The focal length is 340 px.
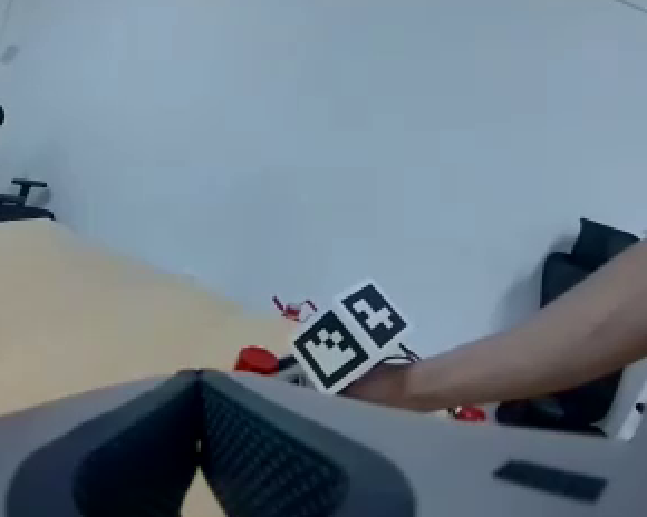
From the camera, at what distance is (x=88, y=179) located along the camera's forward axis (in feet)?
5.235

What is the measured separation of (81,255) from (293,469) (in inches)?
30.63

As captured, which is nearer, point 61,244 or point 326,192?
point 61,244

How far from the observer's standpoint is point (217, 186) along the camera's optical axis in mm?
1523

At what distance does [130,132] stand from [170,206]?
489 mm

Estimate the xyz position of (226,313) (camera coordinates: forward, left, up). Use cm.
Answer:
(65.1, 18.5, -11.2)

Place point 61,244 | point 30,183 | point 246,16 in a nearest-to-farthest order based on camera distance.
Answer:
point 61,244, point 246,16, point 30,183

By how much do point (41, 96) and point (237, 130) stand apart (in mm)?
1501

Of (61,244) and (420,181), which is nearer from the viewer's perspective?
(61,244)

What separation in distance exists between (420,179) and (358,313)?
123.3 cm

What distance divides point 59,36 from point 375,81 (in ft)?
6.602

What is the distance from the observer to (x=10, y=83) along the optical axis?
1.491 meters

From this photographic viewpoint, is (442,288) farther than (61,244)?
Yes

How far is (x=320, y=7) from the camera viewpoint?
129.6 centimetres

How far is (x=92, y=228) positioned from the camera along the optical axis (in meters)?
1.658

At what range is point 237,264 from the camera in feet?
5.236

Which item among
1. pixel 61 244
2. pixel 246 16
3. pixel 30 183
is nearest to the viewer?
pixel 61 244

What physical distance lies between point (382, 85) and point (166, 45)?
1.108 meters

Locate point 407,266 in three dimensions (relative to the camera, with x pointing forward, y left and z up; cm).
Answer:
(150.1, -35.1, -3.5)

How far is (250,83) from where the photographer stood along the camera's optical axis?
1.400m

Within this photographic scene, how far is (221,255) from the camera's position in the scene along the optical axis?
5.235ft

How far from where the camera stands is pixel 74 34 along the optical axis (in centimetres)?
139.9

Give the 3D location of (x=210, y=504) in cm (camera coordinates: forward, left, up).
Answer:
(26.9, 8.2, -22.9)
